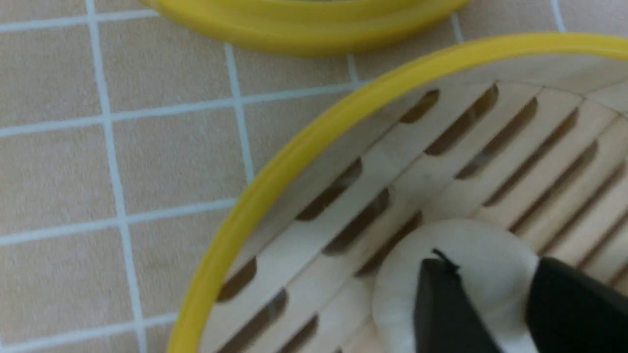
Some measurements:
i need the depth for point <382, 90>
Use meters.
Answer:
Looking through the camera, point <382, 90> is about 0.124 m away.
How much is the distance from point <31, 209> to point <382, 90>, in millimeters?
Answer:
Going straight from point <31, 209> to point <382, 90> covers 133 mm.
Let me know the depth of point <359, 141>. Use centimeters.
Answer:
Point <359, 141> has a depth from the camera of 15.6 cm.
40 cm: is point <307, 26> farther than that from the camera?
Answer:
No.
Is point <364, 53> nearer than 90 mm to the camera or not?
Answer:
No.
